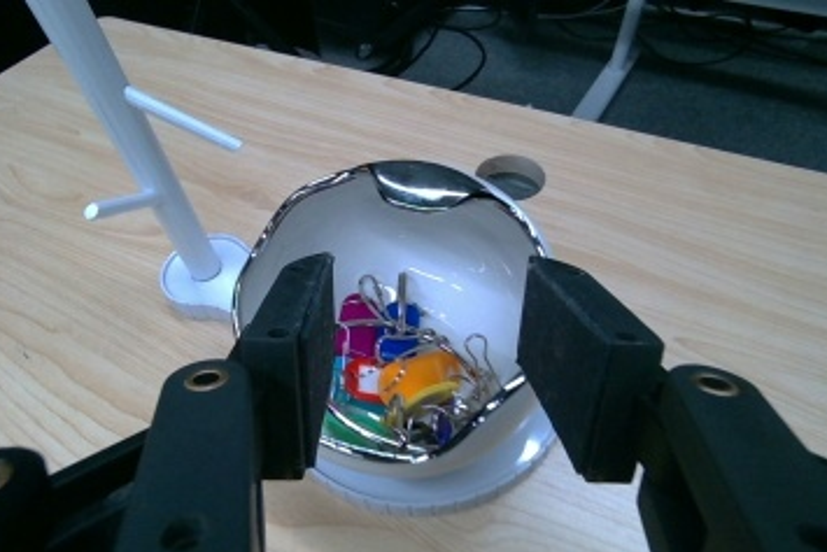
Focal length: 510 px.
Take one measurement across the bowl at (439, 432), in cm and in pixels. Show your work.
True span: about 15.2 cm
Opposite edges: (388, 161), (397, 510)
Span in pixels = sqrt((397 - 388)^2 + (510 - 161)^2) = 349 px
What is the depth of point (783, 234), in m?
0.311
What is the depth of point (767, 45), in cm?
150.6
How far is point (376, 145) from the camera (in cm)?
40.3
